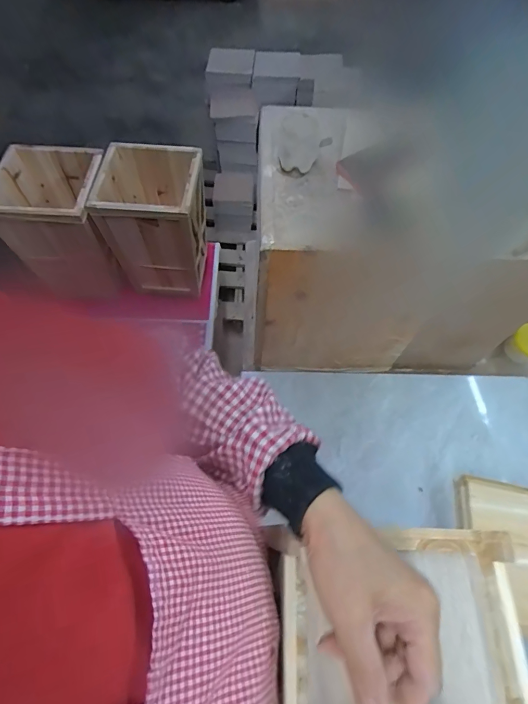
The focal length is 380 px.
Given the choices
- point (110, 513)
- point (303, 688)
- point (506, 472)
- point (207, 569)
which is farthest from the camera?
point (506, 472)

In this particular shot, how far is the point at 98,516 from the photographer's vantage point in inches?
7.66

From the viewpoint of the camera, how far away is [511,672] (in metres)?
0.32

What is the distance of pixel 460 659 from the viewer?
32.9 cm

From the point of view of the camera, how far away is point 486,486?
26.63 inches

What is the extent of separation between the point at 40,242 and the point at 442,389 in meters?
1.08

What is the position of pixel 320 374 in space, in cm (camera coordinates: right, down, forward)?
(12.2, 4.9, 82.4)

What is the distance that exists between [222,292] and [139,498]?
1.52 meters

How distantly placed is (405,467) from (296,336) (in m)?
0.34

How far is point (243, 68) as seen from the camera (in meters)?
1.62

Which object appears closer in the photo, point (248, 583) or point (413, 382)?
point (248, 583)

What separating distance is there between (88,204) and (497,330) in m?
0.93

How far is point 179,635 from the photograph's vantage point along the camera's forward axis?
19.6 cm

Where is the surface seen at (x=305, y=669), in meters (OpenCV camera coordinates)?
(0.034, 0.259, 0.311)

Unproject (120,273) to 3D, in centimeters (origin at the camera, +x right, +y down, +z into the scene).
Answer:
(-44.1, -24.0, 116.5)

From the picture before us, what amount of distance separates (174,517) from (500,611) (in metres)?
0.31

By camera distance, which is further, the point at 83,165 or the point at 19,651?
the point at 83,165

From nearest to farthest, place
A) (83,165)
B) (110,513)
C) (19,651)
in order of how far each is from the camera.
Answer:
(19,651) → (110,513) → (83,165)

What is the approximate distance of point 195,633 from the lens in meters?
0.20

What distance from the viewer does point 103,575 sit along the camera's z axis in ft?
0.59

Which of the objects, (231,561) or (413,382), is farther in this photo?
(413,382)

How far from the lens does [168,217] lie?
922 millimetres
